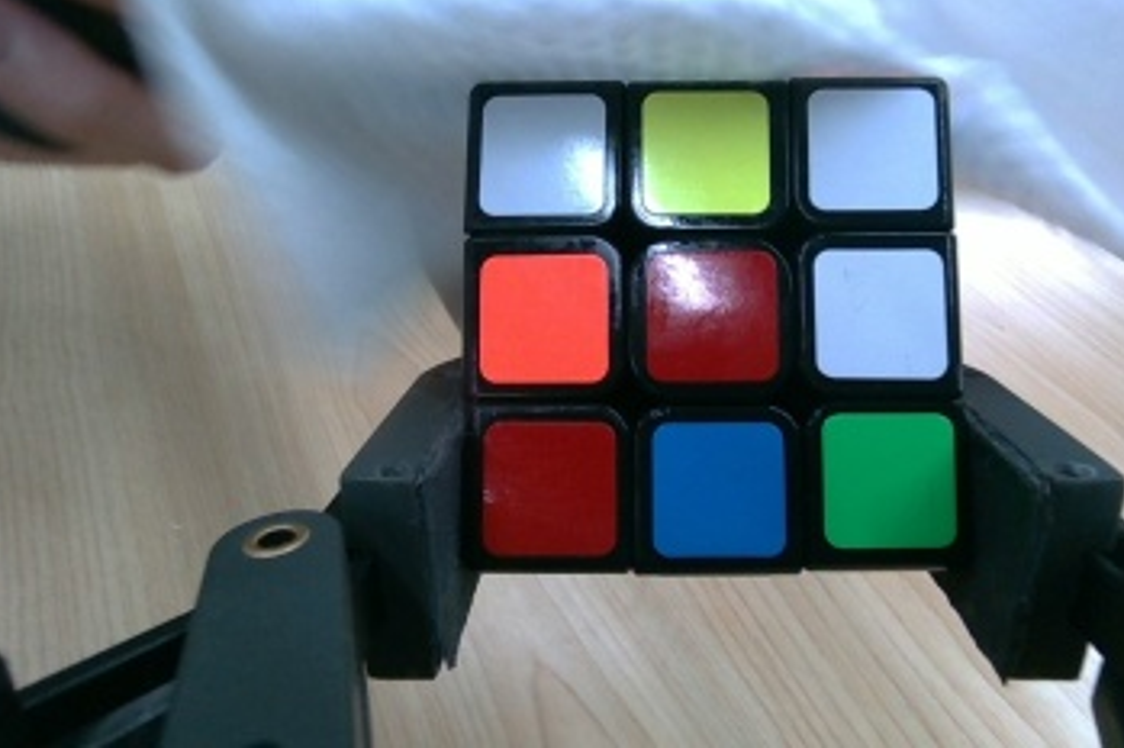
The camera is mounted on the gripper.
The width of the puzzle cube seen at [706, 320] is 5.7cm.
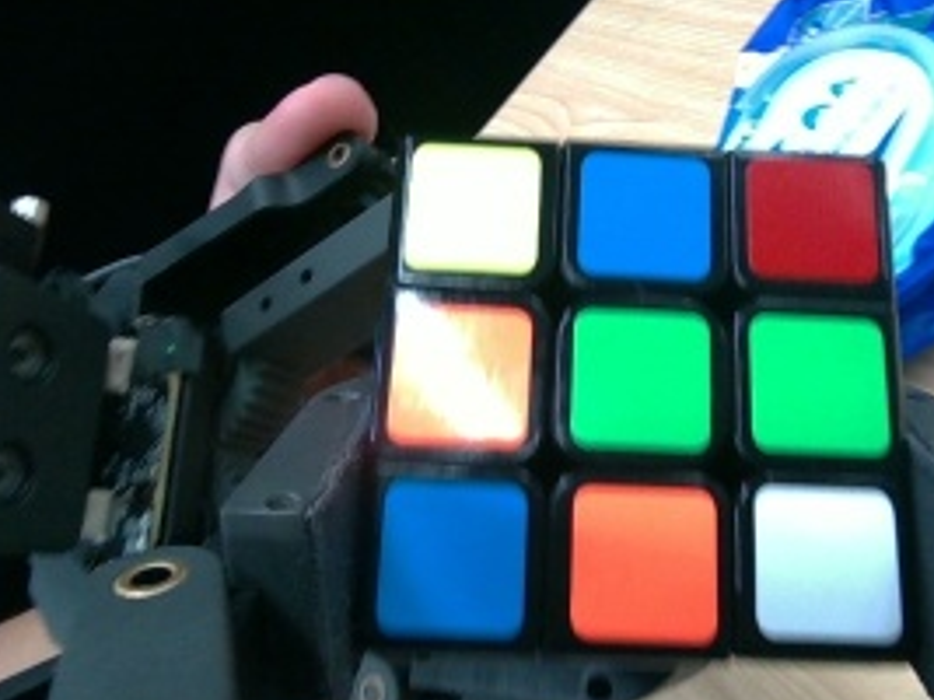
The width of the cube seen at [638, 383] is 1.5cm.
